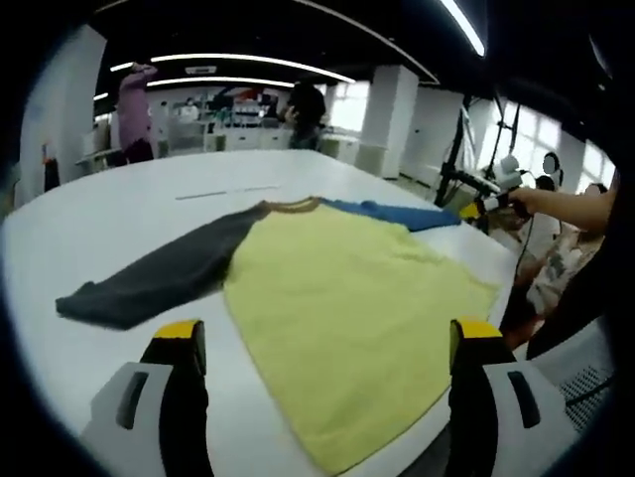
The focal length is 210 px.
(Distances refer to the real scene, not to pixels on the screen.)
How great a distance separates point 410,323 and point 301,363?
132 mm

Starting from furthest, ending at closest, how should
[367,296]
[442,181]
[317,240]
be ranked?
1. [442,181]
2. [317,240]
3. [367,296]

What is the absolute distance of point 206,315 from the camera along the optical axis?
18.2 centimetres

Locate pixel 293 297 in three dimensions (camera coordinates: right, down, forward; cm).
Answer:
(-3.7, 7.0, 22.7)

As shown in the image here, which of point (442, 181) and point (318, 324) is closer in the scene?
point (318, 324)

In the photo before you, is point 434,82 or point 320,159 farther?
point 434,82

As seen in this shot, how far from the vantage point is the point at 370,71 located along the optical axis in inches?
156.09

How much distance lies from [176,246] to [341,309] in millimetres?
253

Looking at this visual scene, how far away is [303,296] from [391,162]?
4514 mm

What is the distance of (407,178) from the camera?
4731 millimetres

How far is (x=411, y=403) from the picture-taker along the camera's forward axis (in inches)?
5.08

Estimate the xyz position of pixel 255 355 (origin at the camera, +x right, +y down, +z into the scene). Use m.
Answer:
(-0.063, 0.107, 0.159)

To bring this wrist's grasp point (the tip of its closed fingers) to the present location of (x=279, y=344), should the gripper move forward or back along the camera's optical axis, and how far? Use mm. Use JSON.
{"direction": "forward", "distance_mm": 49}

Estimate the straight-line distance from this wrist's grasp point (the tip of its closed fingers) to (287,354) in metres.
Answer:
0.08

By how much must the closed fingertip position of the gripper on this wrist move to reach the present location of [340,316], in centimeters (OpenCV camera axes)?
(1.8, 3.7, 9.1)

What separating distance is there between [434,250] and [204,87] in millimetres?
6495

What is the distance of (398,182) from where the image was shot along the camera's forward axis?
14.299 ft

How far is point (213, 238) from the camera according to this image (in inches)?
11.60

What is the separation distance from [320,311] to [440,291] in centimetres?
18.1

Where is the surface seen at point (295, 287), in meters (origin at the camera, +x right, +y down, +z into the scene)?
(-0.036, 0.062, 0.241)

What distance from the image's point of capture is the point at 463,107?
583 mm

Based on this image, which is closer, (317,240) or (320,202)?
(317,240)

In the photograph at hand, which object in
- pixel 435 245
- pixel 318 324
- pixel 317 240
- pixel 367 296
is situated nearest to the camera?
pixel 318 324

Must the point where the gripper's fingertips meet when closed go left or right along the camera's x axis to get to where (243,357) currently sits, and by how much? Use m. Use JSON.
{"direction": "left", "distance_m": 0.071}

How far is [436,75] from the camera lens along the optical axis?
10.232ft

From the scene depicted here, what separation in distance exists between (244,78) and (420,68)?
4.53 metres

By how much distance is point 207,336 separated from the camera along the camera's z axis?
0.531ft
